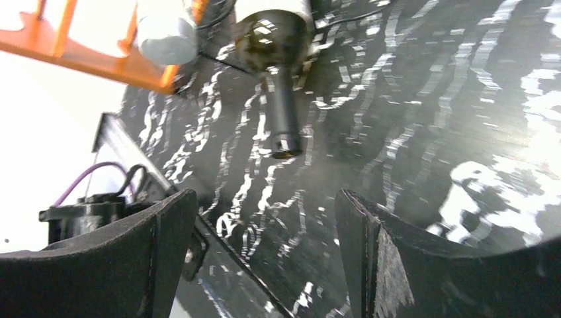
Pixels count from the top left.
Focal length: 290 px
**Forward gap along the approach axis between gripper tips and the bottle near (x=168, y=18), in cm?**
8.6 cm

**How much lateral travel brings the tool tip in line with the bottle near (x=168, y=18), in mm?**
left by 55 mm

